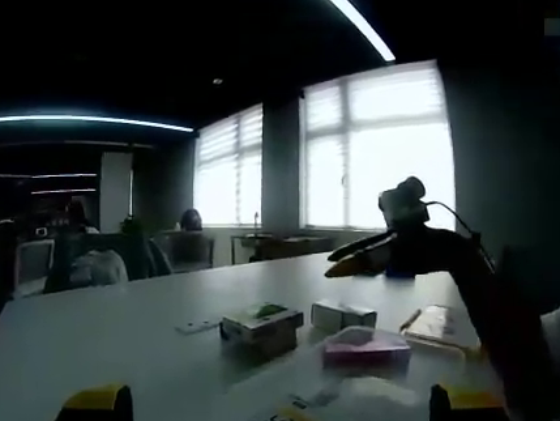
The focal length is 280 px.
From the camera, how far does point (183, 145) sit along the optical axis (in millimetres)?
5496

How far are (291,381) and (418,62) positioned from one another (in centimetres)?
312.3

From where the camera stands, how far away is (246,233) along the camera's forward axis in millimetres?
4079

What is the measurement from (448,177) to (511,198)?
2.114ft

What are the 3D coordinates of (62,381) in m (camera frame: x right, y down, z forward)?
(-0.327, 0.225, 0.252)

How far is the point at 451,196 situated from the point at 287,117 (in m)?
2.28

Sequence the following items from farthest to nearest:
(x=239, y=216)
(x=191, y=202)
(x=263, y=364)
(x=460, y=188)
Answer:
(x=191, y=202) → (x=239, y=216) → (x=460, y=188) → (x=263, y=364)

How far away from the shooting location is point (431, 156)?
2.37 metres

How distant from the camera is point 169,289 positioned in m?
0.83

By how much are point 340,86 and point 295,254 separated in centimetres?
208.2

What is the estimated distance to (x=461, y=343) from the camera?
14.52 inches

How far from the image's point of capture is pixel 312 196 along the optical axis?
132.75 inches

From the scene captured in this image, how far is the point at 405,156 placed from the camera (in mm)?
2555

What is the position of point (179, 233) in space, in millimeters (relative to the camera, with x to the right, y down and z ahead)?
(-997, 202, 2624)

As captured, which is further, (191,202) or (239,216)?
(191,202)

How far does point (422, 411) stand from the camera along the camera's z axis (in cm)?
22.8

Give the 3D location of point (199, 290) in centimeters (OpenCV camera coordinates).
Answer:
(-26.0, 24.9, 83.0)

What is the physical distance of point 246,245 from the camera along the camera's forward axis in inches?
139.91

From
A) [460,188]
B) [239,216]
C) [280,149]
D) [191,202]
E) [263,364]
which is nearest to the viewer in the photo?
[263,364]

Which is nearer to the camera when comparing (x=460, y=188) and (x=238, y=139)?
(x=460, y=188)

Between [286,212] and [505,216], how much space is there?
2551mm

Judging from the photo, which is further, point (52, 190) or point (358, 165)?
point (52, 190)

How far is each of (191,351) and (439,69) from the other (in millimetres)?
3047
